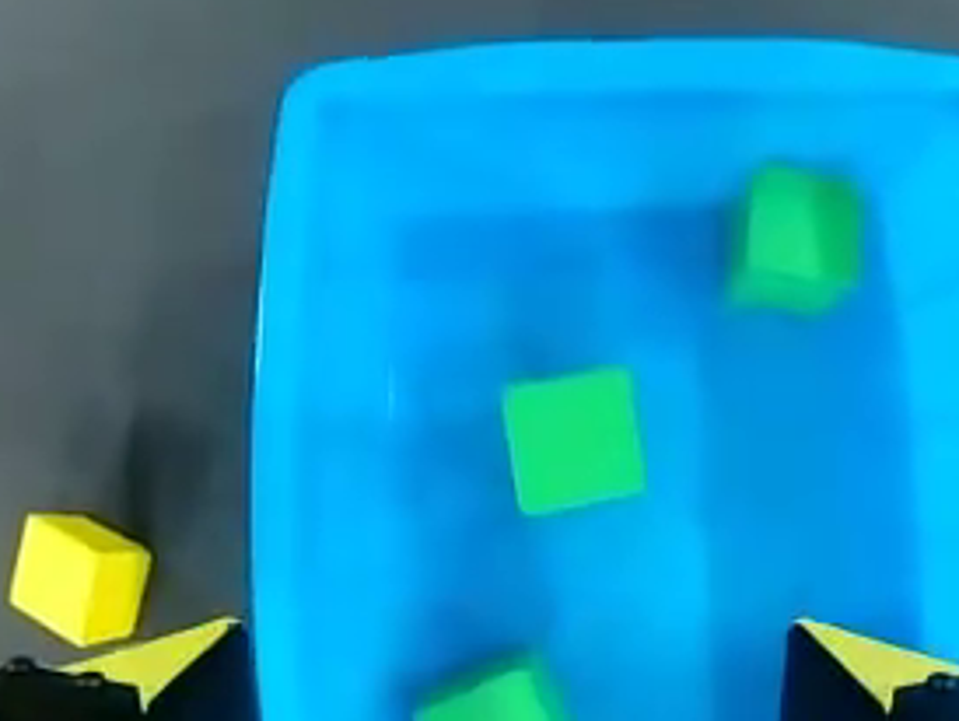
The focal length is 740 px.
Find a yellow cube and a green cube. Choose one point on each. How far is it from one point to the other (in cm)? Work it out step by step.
Yellow cube: pixel (82, 575), depth ≈ 17.2 cm
Green cube: pixel (572, 425), depth ≈ 17.0 cm
Offset across the image ≈ 14.3 cm
Depth offset = 17.2 - 17.0 = 0.2 cm
Straight-line distance = √(offset across the image² + depth offset²) = √(14.3² + 0.2²) = 14.3 cm
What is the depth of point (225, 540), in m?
0.202
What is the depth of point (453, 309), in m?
0.205
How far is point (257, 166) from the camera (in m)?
0.224
